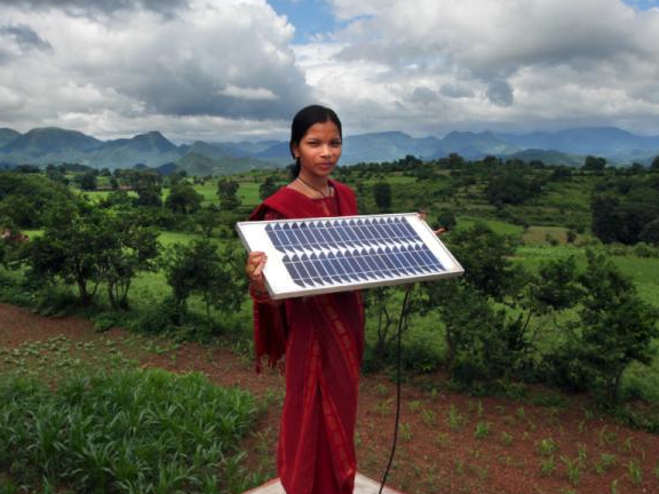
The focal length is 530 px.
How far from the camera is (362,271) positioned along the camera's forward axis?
104 inches

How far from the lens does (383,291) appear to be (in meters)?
8.71

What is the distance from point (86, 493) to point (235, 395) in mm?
2252

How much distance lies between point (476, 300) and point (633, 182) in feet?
236

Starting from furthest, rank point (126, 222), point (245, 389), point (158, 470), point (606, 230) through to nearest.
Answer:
1. point (606, 230)
2. point (126, 222)
3. point (245, 389)
4. point (158, 470)

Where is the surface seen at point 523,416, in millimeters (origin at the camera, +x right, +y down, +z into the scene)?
(2551, 2239, 7214)

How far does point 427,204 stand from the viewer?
197ft

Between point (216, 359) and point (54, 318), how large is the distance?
505 centimetres

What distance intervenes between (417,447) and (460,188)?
6773cm

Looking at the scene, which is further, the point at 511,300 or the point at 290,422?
the point at 511,300

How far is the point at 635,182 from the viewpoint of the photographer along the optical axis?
69491 mm

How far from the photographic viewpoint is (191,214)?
48284mm

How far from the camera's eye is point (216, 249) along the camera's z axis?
1138 centimetres

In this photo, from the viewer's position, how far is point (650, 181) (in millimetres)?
69356

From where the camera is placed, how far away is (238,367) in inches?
360

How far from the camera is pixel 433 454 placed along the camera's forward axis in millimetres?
5958

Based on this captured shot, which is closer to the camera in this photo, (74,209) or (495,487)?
(495,487)

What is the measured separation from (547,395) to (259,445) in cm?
431

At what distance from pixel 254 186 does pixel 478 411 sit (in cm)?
7278

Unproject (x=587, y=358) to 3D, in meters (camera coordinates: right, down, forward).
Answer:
(3.53, 1.52, 7.50)

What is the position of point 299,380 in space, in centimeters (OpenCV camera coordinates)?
(-18, 77, 311)

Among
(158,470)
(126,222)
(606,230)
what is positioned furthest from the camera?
(606,230)
